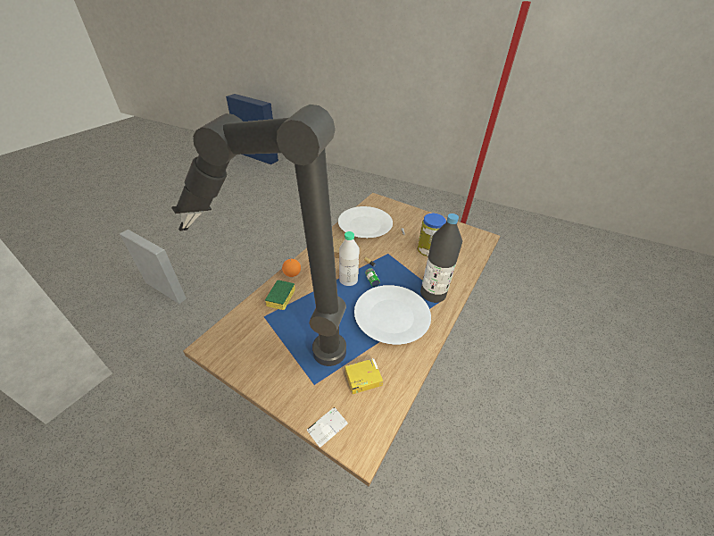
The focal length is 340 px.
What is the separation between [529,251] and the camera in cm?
263.2

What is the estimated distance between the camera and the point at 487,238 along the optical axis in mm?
1422

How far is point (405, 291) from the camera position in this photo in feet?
3.783

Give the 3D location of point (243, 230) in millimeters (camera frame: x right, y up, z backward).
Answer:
(-898, 292, -2714)

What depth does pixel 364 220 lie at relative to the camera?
148.3 cm

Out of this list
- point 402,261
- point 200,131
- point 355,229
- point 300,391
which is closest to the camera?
point 200,131

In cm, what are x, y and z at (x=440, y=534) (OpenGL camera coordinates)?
(32.0, -102.2, -131.9)

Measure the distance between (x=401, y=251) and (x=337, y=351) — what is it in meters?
0.538

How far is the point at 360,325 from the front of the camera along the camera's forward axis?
40.85 inches

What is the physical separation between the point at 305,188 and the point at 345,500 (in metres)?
1.333

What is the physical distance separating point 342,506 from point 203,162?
1378 millimetres

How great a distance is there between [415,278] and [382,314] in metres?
0.218

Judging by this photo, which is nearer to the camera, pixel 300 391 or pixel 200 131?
pixel 200 131

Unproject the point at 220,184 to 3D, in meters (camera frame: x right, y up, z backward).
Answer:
(-0.286, 0.174, -0.717)

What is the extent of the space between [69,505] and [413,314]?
5.083 ft

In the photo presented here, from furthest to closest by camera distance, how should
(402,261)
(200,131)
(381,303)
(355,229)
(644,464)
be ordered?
(644,464)
(355,229)
(402,261)
(381,303)
(200,131)

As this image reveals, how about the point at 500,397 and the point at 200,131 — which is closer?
the point at 200,131

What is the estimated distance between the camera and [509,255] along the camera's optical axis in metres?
2.584

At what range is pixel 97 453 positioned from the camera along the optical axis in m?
1.494

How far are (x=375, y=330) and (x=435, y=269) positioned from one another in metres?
0.262

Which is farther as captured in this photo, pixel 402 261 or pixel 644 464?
pixel 644 464

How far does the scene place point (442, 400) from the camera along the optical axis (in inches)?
67.73

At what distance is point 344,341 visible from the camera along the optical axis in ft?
3.197
